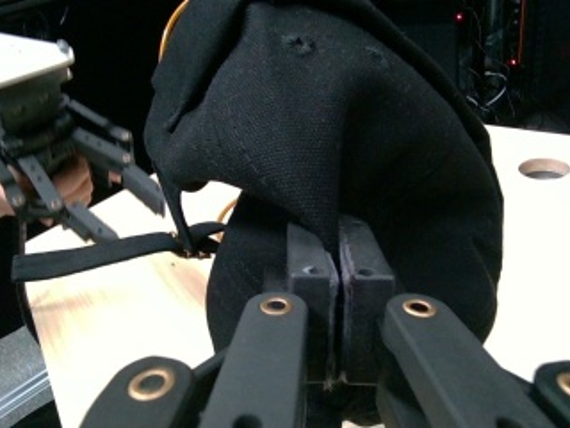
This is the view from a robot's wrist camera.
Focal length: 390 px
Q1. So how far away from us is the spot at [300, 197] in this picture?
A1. About 3.5 in.

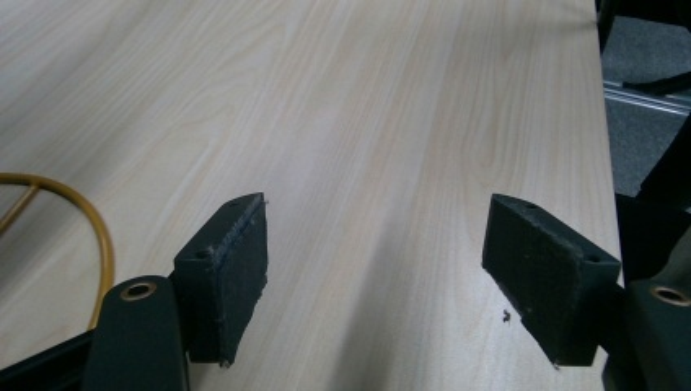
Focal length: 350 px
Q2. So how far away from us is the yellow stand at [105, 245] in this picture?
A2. About 6.6 in.

